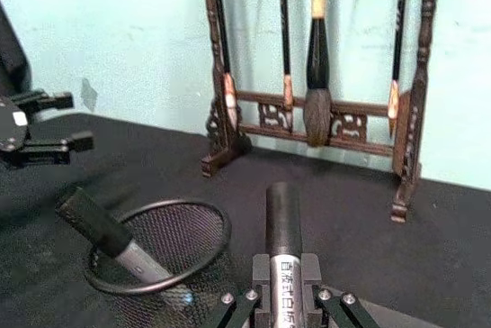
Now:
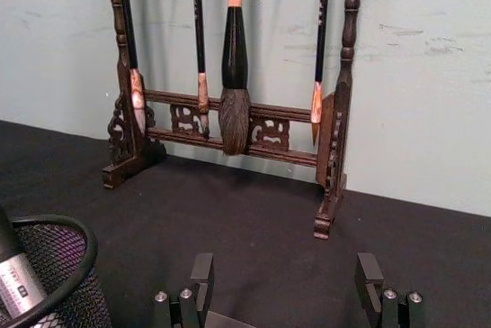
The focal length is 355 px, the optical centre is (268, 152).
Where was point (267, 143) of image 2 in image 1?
[346, 136]
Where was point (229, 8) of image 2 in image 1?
[313, 19]
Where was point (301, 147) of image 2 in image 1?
[378, 139]
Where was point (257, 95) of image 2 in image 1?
[335, 92]
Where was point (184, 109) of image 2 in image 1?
[271, 107]
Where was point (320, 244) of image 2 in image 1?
[397, 227]
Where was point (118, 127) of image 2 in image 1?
[213, 124]
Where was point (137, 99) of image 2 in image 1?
[230, 99]
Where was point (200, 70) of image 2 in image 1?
[285, 73]
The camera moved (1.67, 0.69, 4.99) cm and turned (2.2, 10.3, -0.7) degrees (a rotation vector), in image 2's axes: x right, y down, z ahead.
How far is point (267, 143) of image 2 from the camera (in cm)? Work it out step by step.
Same point in image 1: (346, 136)
Lens distortion: small
With the camera's turn undone = (346, 136) rotated by (-2.2, -10.3, 0.7) degrees = (281, 150)
Parallax in x = 281 − 267 = 14 px
Pixels from centre = 281 − 268 = 13 px
Depth = (focal length × move right − pixels from centre × move ahead) ÷ parallax = (355 × 1.67 − 13 × 4.99) ÷ 14 = (592.85 − 64.87) ÷ 14 = 527.98 ÷ 14 = 37.7 cm
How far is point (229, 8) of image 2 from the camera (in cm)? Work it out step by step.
Same point in image 1: (313, 19)
Lens distortion: small
With the camera's turn undone = (313, 19) rotated by (-2.2, -10.3, 0.7) degrees = (250, 35)
Parallax in y = 35 − 8 = 27 px
Pixels from centre = 35 − 152 = -117 px
Depth = (focal length × move down − pixels from centre × move ahead) ÷ parallax = (355 × 0.69 − (-117) × 4.99) ÷ 27 = (244.95 − (-583.83)) ÷ 27 = 828.78 ÷ 27 = 30.7 cm
